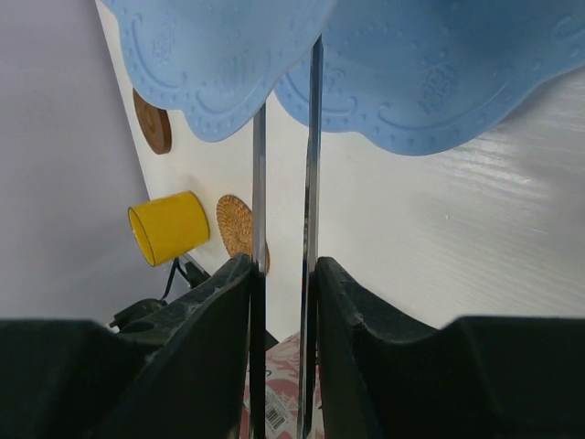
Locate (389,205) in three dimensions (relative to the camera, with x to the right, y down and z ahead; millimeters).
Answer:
(64, -7, 229)

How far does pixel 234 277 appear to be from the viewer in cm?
11.0

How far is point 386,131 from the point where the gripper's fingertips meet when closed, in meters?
0.097

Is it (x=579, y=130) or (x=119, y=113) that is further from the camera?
(x=119, y=113)

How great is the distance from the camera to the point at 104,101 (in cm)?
64.6

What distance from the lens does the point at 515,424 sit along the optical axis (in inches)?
1.12

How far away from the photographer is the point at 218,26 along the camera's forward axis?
12.6cm

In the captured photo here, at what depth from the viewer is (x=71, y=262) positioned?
710 mm

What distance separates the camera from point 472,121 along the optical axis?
6.23 inches

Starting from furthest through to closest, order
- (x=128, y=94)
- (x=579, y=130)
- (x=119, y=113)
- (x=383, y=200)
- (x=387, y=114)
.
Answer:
(x=119, y=113) > (x=128, y=94) > (x=383, y=200) > (x=387, y=114) > (x=579, y=130)

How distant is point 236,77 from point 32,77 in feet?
2.033

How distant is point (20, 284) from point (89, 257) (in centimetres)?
12.2

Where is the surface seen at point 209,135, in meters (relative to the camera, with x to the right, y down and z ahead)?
(-0.032, -0.032, 0.143)

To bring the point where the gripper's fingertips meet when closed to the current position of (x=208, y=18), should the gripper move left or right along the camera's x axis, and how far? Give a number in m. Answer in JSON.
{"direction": "left", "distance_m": 0.027}

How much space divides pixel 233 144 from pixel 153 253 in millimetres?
193

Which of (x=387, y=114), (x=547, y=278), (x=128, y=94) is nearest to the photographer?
(x=547, y=278)

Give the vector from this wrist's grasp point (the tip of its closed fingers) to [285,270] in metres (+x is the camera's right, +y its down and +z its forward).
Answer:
(-0.002, 0.037, 0.224)

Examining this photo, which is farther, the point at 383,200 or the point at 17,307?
the point at 17,307

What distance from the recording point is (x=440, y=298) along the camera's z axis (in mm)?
223

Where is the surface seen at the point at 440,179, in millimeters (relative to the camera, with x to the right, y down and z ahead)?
(82, -20, 194)

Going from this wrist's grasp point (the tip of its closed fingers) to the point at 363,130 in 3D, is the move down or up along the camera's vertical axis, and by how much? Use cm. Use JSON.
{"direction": "up", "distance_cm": 6.8}

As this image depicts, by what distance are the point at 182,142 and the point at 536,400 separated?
49.1 cm

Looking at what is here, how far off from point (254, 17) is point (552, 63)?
0.109 meters

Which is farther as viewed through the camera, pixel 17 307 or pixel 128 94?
pixel 17 307

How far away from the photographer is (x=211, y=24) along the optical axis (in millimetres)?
129

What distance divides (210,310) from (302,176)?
0.218 m

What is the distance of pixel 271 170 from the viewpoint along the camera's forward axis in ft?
1.064
